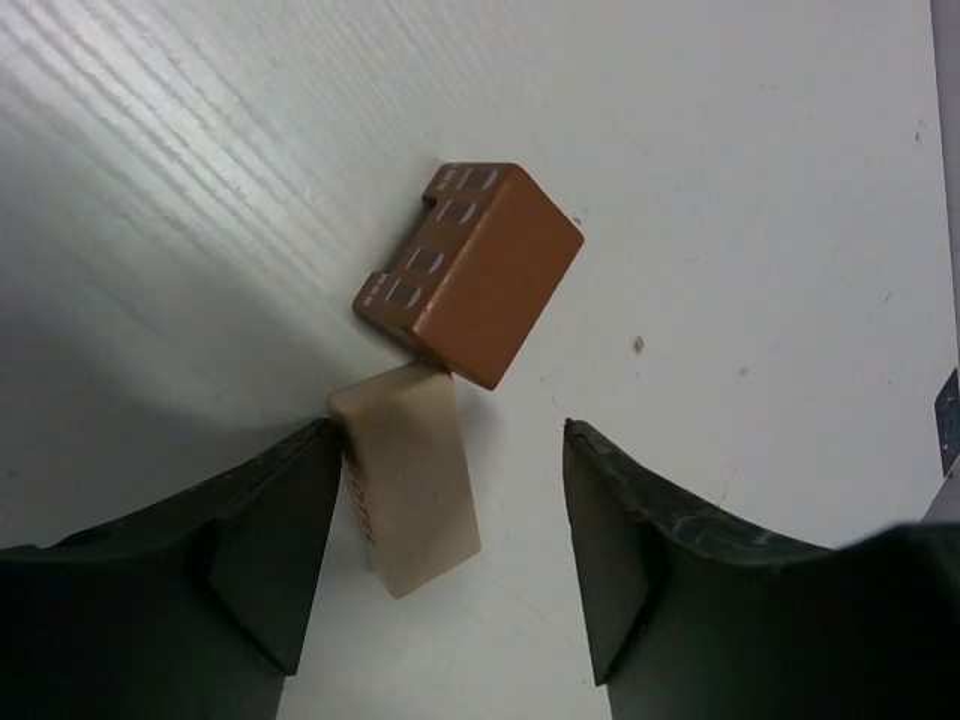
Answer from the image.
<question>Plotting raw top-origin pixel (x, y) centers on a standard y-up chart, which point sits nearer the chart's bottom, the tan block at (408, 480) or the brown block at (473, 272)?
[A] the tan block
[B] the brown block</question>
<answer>B</answer>
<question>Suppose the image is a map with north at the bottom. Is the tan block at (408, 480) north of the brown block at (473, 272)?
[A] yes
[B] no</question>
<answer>A</answer>
